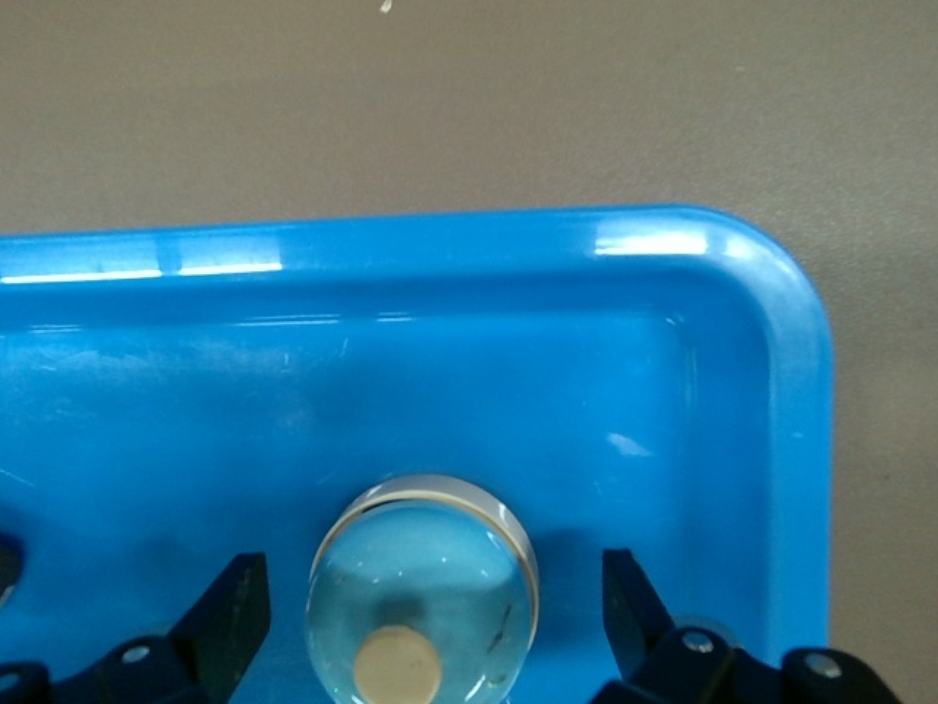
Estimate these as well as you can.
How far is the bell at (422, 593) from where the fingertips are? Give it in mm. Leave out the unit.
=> 30
